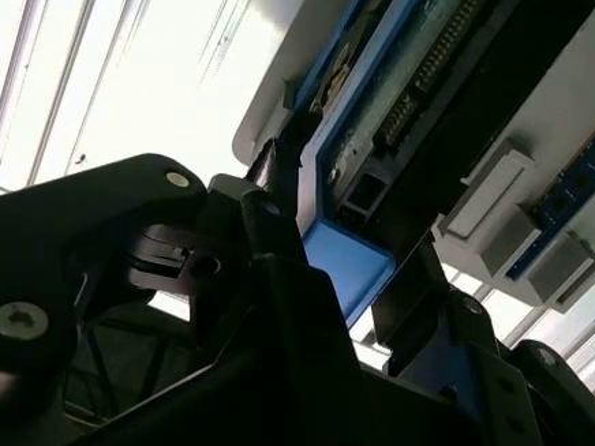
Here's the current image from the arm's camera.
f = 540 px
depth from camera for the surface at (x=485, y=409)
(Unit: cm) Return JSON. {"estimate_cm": 8.3}
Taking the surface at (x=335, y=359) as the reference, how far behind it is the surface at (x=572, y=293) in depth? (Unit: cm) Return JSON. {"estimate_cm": 20.9}
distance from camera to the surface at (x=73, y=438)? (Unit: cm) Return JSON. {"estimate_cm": 6.4}
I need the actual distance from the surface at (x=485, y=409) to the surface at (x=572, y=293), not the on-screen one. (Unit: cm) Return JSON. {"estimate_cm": 23.7}
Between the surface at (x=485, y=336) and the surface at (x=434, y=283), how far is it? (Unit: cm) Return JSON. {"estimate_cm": 1.8}
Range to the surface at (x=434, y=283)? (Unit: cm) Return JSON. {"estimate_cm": 12.3}
